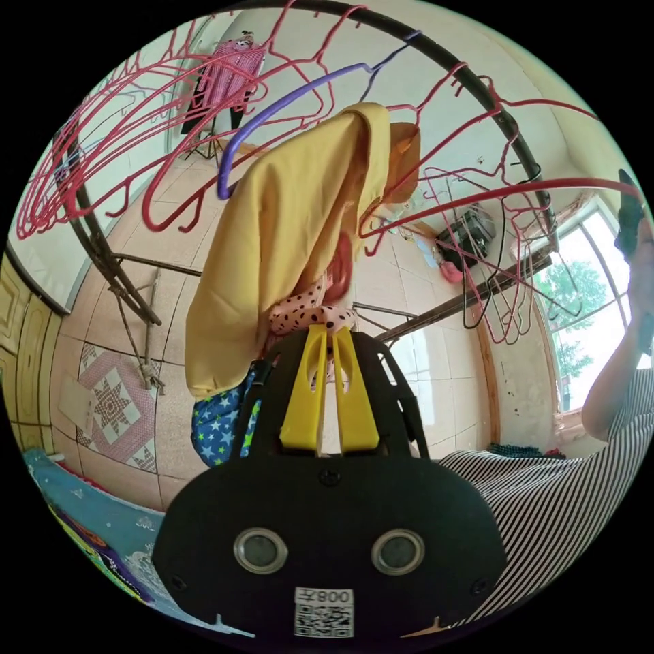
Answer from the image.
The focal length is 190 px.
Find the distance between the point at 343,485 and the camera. 0.04 m
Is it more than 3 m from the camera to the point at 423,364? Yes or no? No
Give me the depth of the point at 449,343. 2.24 m
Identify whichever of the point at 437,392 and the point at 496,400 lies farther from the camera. The point at 496,400
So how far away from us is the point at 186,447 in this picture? 0.82 m
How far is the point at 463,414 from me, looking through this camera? 2.08 m
